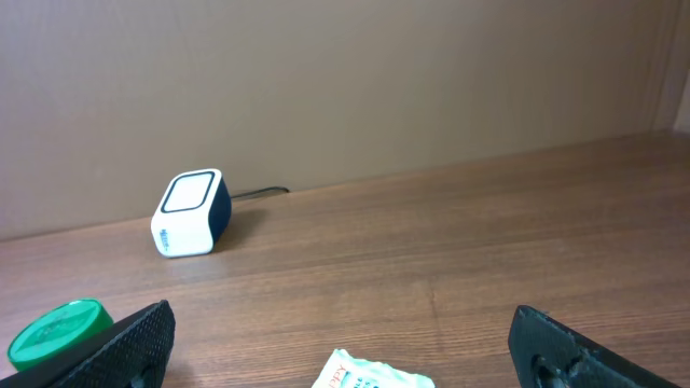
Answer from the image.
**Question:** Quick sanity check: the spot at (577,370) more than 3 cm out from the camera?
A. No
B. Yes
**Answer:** B

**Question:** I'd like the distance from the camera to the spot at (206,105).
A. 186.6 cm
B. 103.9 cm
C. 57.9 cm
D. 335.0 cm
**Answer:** C

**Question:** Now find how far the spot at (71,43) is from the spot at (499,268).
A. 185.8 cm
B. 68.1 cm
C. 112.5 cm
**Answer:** B

